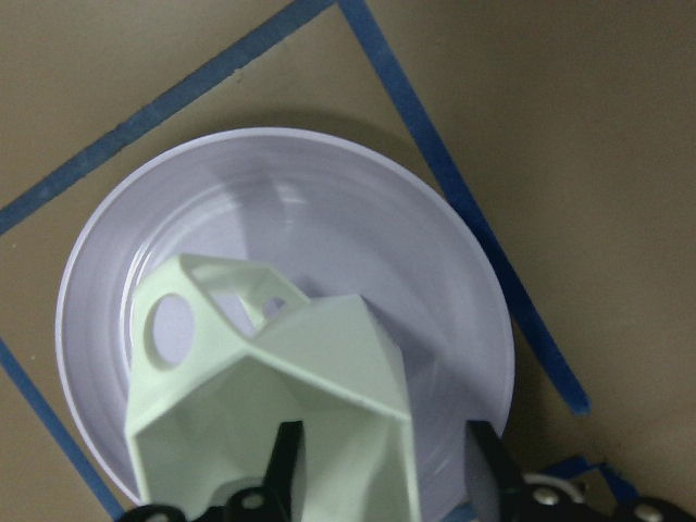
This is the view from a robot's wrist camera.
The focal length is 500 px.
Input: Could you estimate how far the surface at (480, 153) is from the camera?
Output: 211 millimetres
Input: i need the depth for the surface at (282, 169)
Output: 211 millimetres
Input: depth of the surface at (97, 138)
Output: 230 millimetres
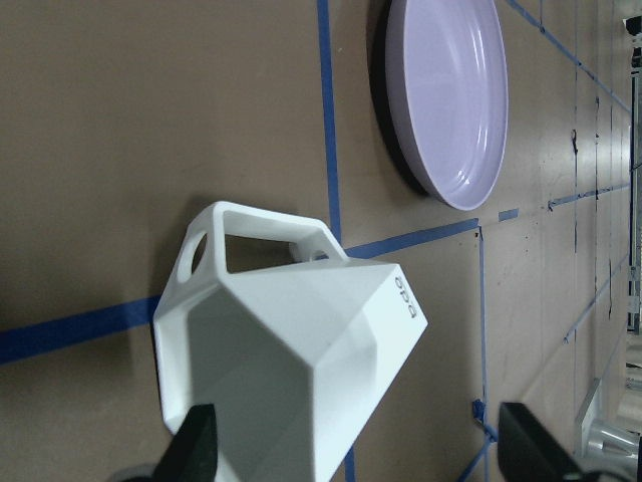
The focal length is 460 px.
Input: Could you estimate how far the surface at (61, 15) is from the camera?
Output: 153 millimetres
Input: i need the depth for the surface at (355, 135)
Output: 287 millimetres
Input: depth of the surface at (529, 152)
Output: 592 millimetres
